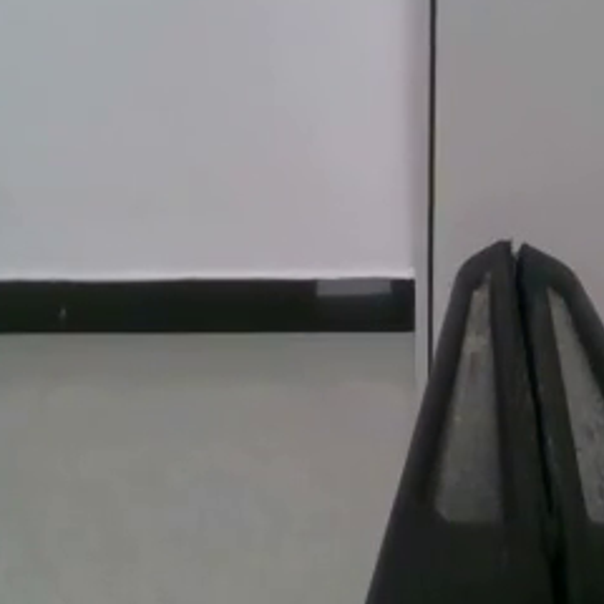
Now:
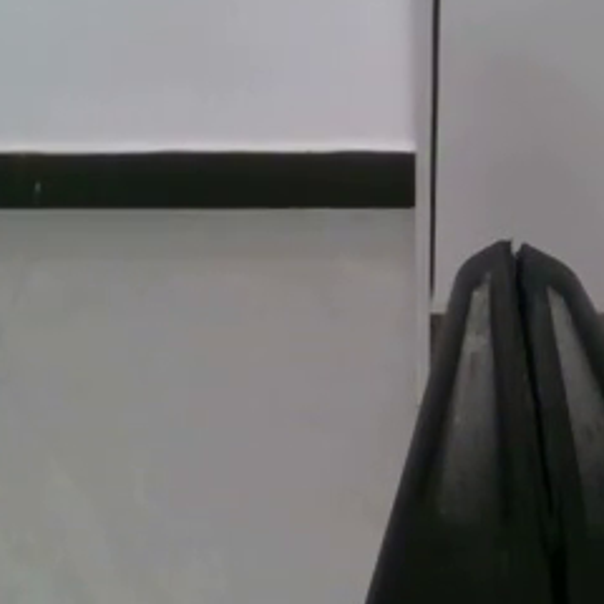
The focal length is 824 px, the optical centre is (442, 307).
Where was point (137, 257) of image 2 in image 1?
[153, 377]
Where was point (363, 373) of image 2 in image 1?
[365, 482]
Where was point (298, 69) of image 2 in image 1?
[308, 203]
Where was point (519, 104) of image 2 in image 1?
[506, 218]
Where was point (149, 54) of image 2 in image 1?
[175, 190]
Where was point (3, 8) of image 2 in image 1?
[48, 151]
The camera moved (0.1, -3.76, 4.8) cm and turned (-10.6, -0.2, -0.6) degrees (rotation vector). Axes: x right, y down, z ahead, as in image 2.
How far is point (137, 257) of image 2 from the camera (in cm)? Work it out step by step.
In image 1: (153, 377)
Lens distortion: small
Without the rotation = (153, 377) rotated by (10.6, 0.2, 0.6) degrees = (156, 221)
Disparity in y = 221 - 257 = -36 px
Pixels from centre = 221 - 307 = -86 px
Depth = (focal length * move down - pixels from centre * move ahead) / disparity = (824 * (-3.76) - (-86) * 4.8) / (-36) = (-3098.24 - (-412.8)) / (-36) = -2685.44 / (-36) = 74.6 cm
